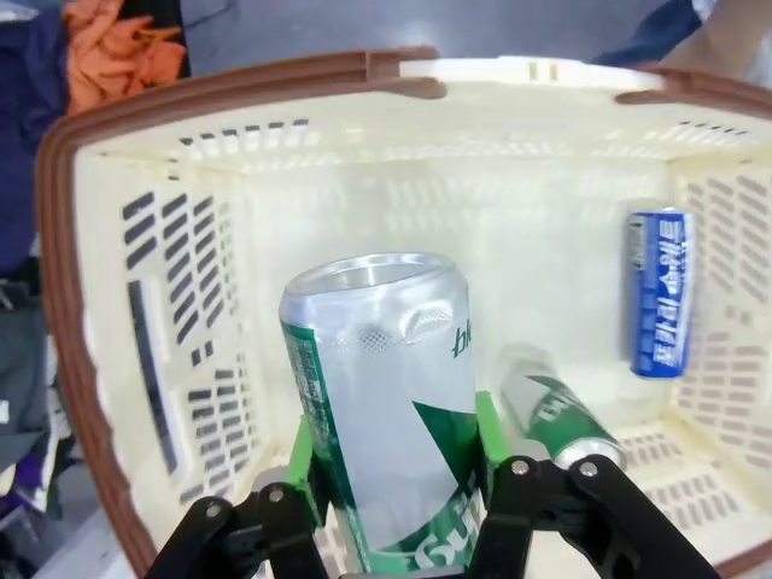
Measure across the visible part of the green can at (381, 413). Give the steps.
Physical size ≈ 4.9 cm
Edges: (308, 420), (476, 405)
Size in pixels = sqrt((476 - 308)^2 + (420 - 405)^2) = 169 px
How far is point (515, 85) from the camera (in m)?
0.131
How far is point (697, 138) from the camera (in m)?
0.195
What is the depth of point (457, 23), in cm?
109.5
